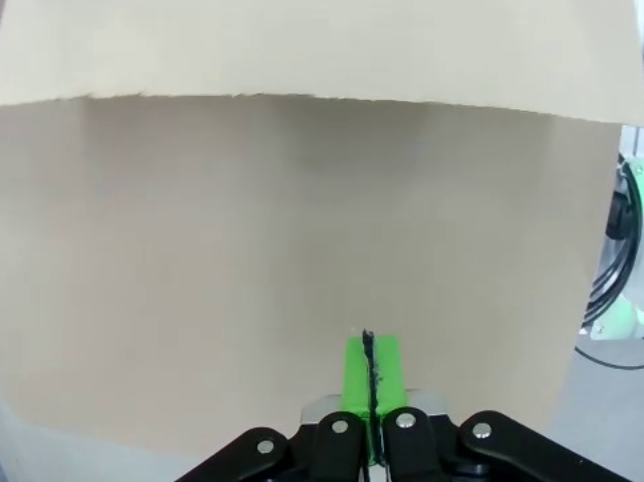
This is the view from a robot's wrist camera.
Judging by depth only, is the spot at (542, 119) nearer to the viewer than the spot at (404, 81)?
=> no
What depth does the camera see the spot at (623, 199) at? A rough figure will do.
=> ~0.47m
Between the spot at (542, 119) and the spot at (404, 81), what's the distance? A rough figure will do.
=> ~0.19m
